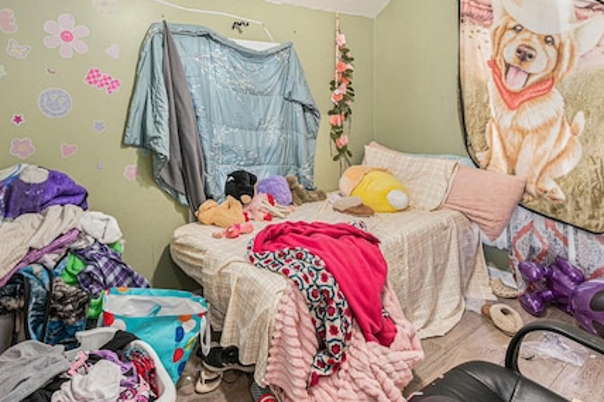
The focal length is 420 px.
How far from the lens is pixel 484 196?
3090 mm

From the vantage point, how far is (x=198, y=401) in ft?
6.59

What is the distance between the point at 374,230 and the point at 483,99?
1.42 meters

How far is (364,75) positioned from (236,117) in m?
1.53

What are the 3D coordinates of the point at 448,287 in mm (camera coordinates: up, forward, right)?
(-549, 2884, 926)

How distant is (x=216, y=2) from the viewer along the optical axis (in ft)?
8.94

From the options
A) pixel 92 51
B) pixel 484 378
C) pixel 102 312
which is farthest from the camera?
pixel 92 51

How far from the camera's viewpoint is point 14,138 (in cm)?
204

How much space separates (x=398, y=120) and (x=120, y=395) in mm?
3148

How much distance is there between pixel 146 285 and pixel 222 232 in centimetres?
57

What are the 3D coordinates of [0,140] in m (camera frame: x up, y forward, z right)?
(0.31, 1.99, -1.54)

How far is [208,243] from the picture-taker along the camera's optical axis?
7.83ft

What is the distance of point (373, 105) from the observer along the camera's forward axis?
3.97m

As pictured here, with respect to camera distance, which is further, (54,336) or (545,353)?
(545,353)

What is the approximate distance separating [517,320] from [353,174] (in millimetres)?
1439

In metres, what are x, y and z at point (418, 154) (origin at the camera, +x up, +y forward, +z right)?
(0.41, 3.74, 0.98)

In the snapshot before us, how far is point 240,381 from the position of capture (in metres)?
2.17

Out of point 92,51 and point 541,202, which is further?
point 541,202

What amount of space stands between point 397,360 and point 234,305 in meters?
0.76

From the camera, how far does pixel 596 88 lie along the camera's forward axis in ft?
9.15

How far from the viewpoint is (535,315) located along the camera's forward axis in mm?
2917

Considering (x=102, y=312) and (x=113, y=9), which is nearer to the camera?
(x=102, y=312)

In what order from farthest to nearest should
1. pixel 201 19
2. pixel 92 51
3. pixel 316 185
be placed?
pixel 316 185
pixel 201 19
pixel 92 51
